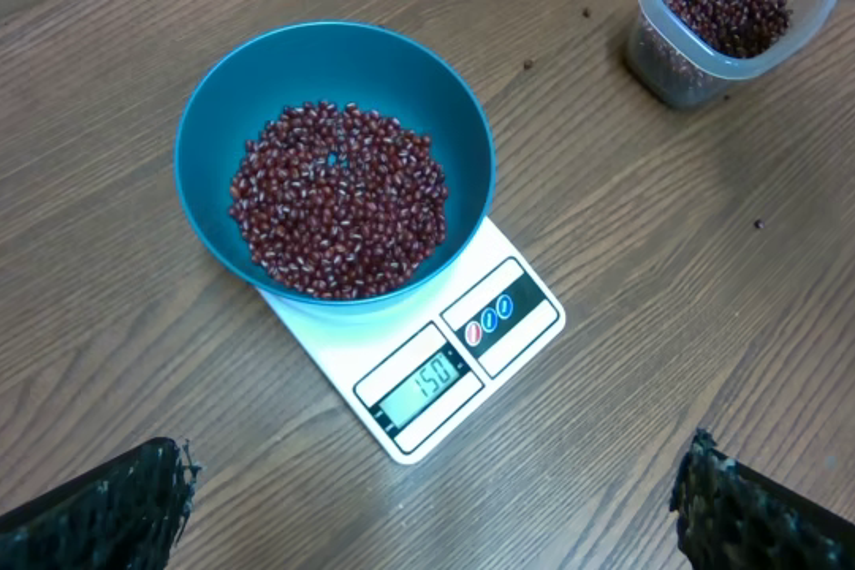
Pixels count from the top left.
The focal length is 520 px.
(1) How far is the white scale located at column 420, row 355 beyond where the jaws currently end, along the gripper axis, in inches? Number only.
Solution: 8.1
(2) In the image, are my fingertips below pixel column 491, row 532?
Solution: no
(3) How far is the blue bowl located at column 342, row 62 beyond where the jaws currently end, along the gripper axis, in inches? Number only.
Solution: 10.6
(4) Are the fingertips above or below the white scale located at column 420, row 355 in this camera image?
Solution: below
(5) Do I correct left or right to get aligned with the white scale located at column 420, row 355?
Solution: left
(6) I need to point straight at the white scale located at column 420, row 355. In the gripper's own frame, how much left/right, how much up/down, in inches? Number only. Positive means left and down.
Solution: [+0.4, +4.4]
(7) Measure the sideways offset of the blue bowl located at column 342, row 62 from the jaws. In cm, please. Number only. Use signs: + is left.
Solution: +5.8
